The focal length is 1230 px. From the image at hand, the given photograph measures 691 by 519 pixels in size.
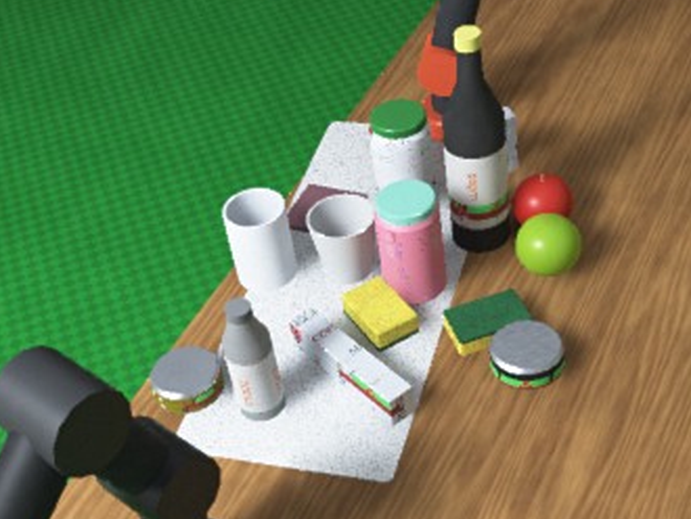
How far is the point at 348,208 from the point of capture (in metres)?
1.569

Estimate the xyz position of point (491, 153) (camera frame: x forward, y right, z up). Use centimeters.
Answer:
(147.9, 17.4, 12.6)

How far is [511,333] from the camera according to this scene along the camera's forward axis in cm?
141.6

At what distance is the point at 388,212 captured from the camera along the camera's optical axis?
4.713 ft

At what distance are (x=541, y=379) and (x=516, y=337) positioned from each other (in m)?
0.059

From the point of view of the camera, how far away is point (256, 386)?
4.492 ft

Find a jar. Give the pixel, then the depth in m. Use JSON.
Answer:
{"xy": [400, 143], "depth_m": 1.562}

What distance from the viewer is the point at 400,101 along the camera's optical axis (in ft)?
5.244

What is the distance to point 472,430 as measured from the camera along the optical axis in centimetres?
136.1

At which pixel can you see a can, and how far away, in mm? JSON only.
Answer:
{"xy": [187, 379], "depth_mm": 1425}

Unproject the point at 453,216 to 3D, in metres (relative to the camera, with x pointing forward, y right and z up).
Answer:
(1.565, 0.137, 0.054)

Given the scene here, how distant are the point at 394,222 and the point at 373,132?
19.0cm

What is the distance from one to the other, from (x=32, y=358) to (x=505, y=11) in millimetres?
1226

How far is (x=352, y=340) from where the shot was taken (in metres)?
1.429

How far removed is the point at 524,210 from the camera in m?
1.556
